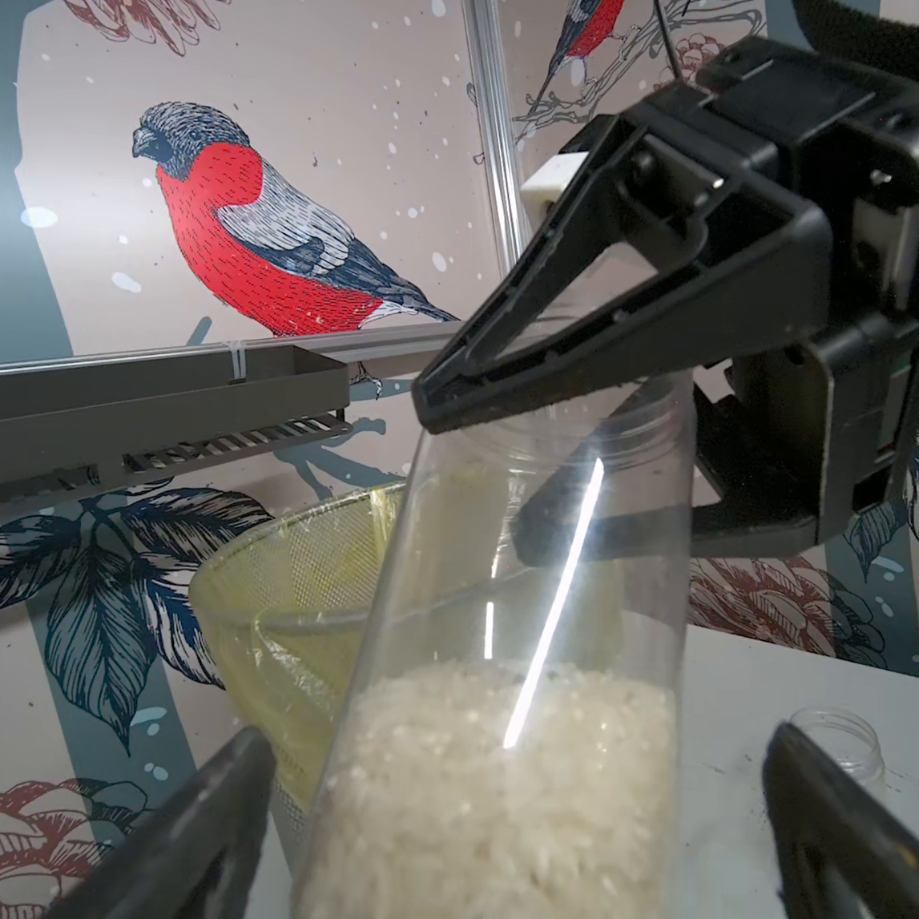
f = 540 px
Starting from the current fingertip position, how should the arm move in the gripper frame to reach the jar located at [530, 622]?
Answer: I'd say 3 mm right, 21 mm up and 7 mm forward.
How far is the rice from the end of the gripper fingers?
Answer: 23 mm away.
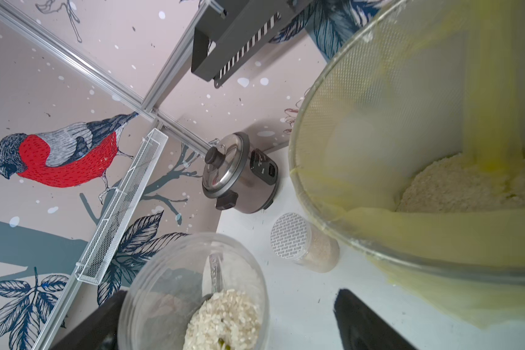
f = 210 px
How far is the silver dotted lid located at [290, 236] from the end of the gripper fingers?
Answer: 315 mm away.
